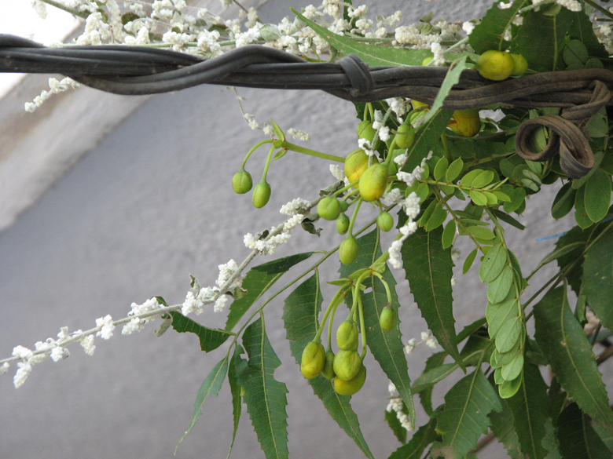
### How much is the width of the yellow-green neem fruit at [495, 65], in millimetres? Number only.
12

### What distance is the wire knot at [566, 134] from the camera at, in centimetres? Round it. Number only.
25

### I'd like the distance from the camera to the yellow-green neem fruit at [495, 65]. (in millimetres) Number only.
242

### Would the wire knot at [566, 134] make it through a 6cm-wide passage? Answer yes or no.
Yes.

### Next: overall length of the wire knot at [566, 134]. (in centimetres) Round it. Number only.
4

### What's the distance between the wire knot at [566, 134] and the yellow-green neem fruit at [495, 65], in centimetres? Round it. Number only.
4

